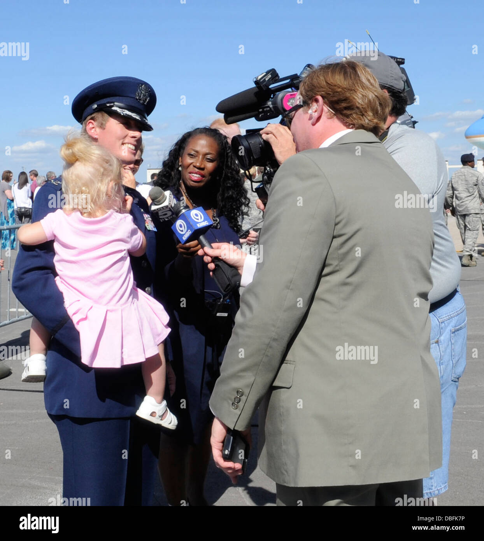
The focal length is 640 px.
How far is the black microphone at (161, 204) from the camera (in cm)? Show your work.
Edges: (159, 187), (159, 220)
True size across the line of sight: about 14.1 cm
Apparent size = 220 - 187 = 33 px
Distance = focal length * true size / apparent size = 640 * 14.1 / 33 = 273.5 cm
